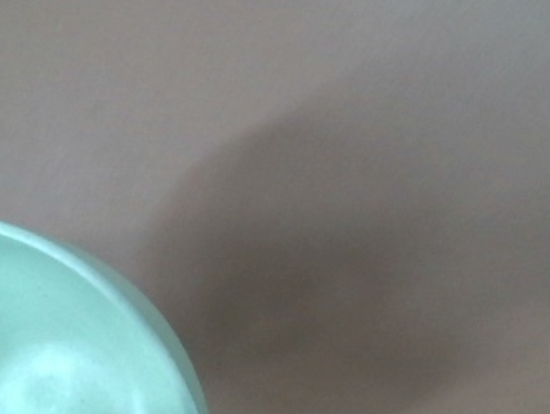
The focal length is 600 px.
[request] what's the real distance the spot at pixel (407, 225) to the spot at pixel (63, 14)
[reply] ~16.8 centimetres.
[request] If I'm looking through this camera, how far away is the spot at pixel (63, 14)?
[reply] ~24.9 centimetres.
[request] Quick check: how far is the spot at pixel (288, 53) from the spot at pixel (466, 334)?
[reply] ~13.7 centimetres.
[request] Camera distance of the spot at pixel (466, 334)?
[reply] ~24.9 centimetres.
[request] So how far away from us is the spot at pixel (407, 225) in this picture?
[reply] ~24.5 centimetres.
